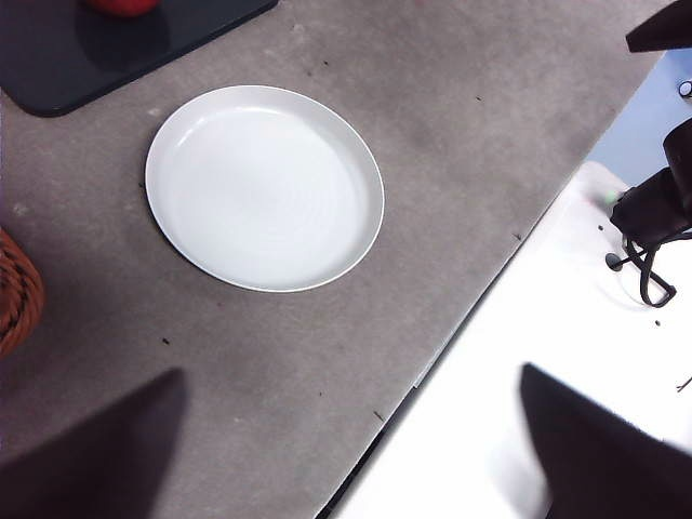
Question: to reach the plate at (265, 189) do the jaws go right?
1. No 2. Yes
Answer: 1

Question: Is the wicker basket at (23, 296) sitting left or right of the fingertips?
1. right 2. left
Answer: 2

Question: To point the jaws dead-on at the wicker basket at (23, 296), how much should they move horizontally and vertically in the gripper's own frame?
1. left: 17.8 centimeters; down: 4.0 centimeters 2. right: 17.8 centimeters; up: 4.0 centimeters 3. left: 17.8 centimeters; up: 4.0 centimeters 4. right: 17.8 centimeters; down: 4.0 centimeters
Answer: 1

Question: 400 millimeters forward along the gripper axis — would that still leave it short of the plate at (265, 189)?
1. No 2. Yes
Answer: 1

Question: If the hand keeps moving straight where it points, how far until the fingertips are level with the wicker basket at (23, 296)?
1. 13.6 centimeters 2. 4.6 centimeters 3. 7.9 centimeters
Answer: 1

